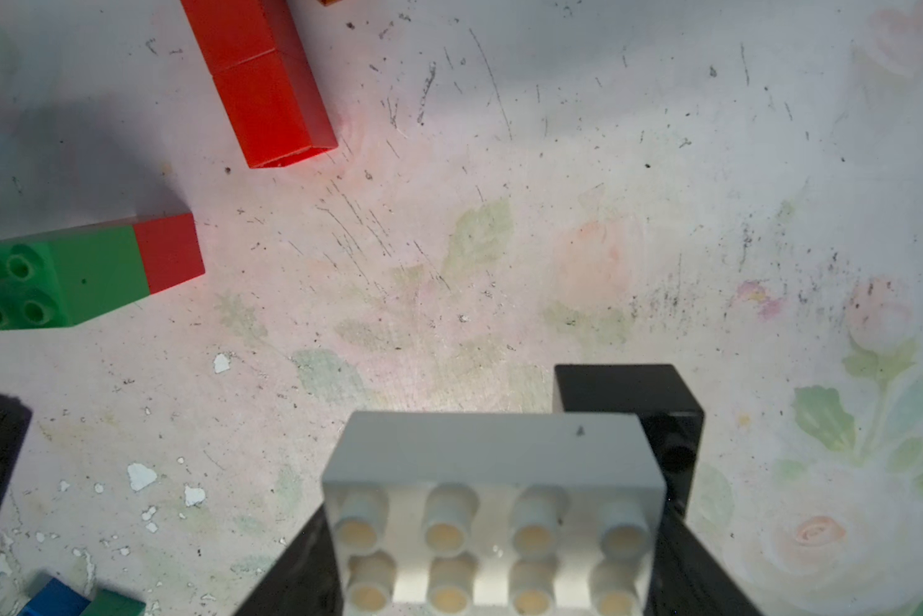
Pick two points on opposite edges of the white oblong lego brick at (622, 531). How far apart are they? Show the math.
Real size ≈ 1.1 cm
Endpoints: (615, 501), (630, 560)
Apparent size = sqrt((630 - 615)^2 + (560 - 501)^2) = 61 px
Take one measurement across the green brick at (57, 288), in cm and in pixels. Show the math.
Real size ≈ 3.3 cm
Endpoints: (49, 233), (64, 326)
Apparent size = sqrt((64 - 49)^2 + (326 - 233)^2) = 94 px
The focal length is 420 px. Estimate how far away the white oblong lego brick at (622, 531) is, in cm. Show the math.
Distance = focal length * real size / apparent size = 420 * 1.1 / 61 = 7.6 cm
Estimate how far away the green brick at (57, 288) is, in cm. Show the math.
Distance = focal length * real size / apparent size = 420 * 3.3 / 94 = 14.7 cm
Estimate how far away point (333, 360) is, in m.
0.248
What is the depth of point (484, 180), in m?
0.220
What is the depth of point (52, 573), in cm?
29.3
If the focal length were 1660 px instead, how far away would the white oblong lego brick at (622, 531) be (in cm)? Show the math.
Distance = focal length * real size / apparent size = 1660 * 1.1 / 61 = 29.9 cm
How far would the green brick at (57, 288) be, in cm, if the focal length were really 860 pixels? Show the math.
Distance = focal length * real size / apparent size = 860 * 3.3 / 94 = 30.2 cm
